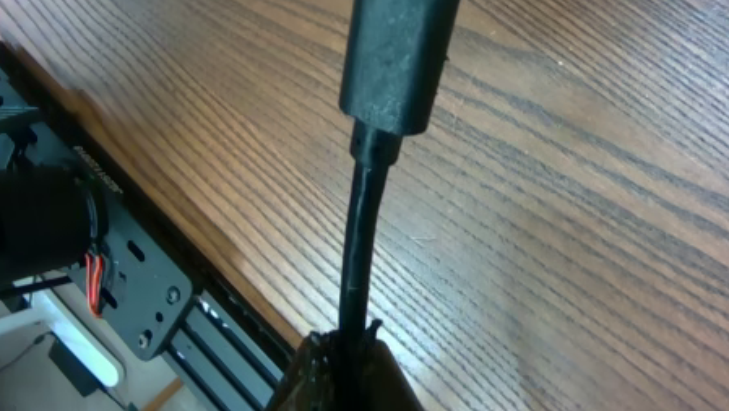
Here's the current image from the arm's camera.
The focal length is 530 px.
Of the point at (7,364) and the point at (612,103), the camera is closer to the point at (612,103).
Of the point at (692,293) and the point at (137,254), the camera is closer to the point at (692,293).
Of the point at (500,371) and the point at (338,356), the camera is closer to the point at (338,356).
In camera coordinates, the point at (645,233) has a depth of 22.2 cm.
